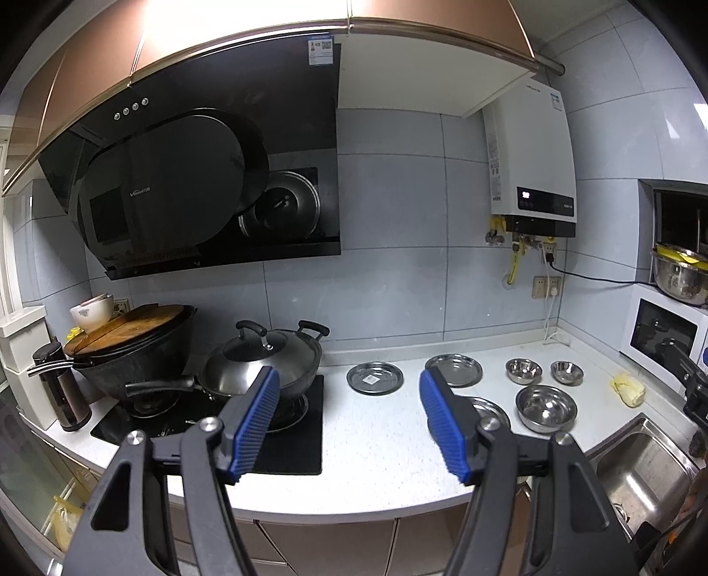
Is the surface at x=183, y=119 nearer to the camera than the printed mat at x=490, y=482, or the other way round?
not in view
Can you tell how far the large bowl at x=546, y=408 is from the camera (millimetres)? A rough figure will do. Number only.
506
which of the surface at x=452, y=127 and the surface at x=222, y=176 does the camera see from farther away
surface at x=452, y=127
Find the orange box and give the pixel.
no orange box in view
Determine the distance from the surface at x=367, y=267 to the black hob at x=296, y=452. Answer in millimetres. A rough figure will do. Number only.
524
